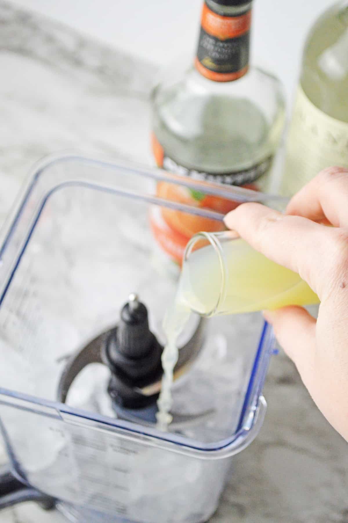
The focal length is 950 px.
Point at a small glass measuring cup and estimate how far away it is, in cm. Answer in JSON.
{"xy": [236, 278], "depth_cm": 47.4}
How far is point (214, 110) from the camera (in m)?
0.600
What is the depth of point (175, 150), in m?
0.595
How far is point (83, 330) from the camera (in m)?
0.642
